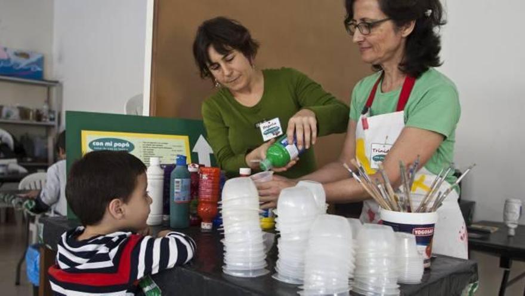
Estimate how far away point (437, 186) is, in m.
0.880
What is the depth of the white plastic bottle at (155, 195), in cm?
126.1
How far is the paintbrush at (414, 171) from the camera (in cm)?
89.6
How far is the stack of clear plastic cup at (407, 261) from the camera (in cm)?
74.7
